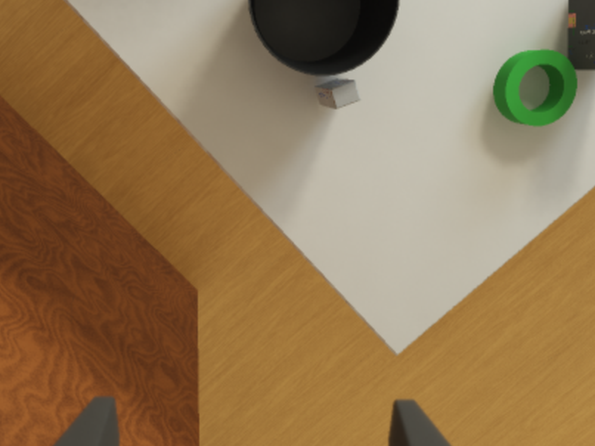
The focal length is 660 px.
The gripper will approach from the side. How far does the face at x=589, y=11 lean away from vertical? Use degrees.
0 deg
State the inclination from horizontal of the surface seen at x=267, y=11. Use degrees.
0 deg
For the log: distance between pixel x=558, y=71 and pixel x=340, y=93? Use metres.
0.162 m
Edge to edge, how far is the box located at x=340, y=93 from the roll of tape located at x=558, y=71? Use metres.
0.108 m
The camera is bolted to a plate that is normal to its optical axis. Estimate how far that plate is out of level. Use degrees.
16 deg
